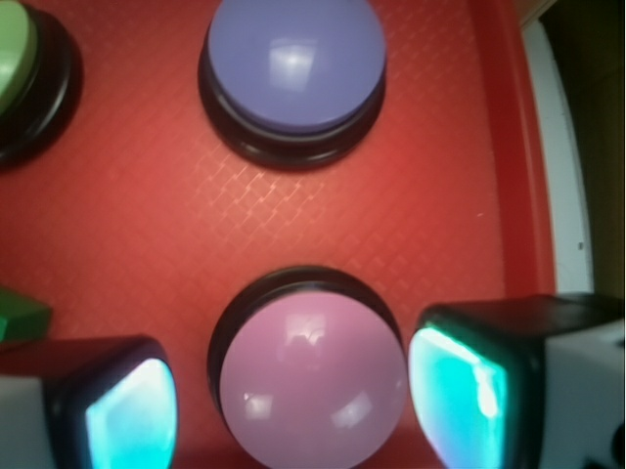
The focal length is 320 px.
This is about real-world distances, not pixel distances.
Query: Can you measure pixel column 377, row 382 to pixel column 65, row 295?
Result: 13.5 cm
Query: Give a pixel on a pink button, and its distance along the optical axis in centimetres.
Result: column 311, row 382, 11.2 cm
